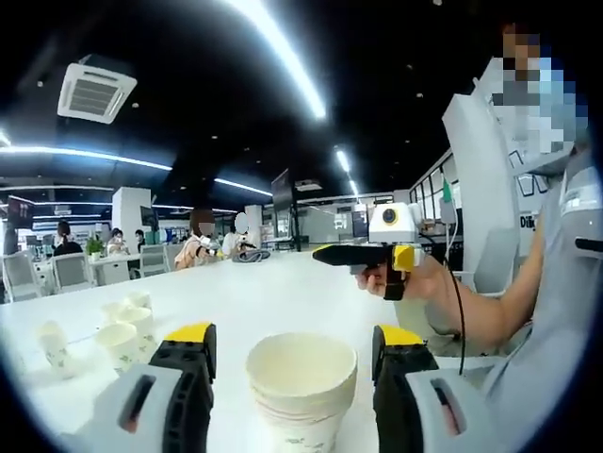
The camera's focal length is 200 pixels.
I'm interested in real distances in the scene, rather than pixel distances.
The distance from the point at [329, 129] to the point at [292, 256] is 2.52 m.
The segment joining the point at [254, 214] and the point at [183, 233] has a length of 2.44 m.
The point at [166, 297] sits 0.57 m from the camera.
